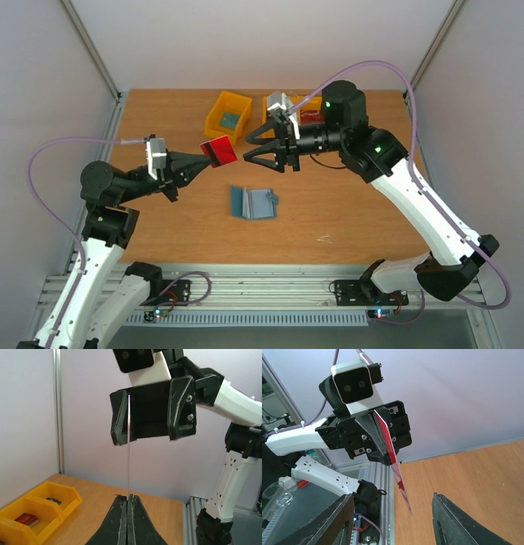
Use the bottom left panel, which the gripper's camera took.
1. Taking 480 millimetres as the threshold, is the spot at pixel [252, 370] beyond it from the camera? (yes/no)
Yes
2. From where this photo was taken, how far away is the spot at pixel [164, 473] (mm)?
849 millimetres
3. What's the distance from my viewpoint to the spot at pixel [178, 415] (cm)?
15.3 centimetres
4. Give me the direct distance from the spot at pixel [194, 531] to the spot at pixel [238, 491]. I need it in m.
0.265 metres
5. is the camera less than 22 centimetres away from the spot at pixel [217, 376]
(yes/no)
No
